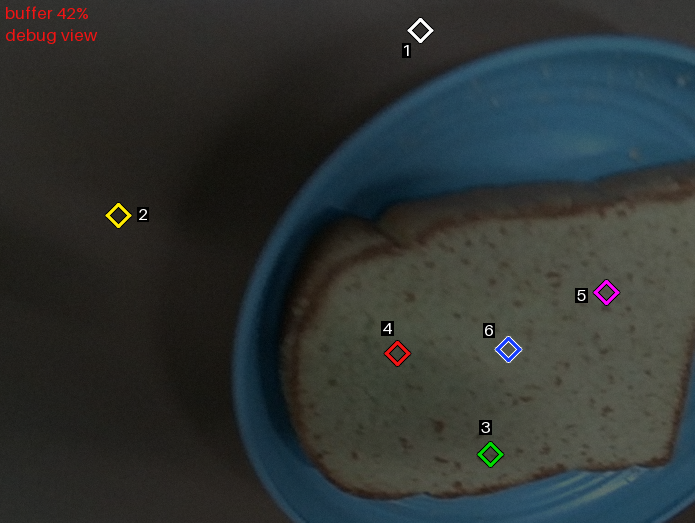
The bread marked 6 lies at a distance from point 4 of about 4cm.
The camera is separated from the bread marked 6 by 22cm.
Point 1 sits 21cm from the camera.
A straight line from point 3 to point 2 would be 15cm long.
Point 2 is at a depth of 21cm.
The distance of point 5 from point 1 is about 10cm.
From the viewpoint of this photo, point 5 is 22cm away.
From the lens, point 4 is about 22cm away.
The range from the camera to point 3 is 25cm.
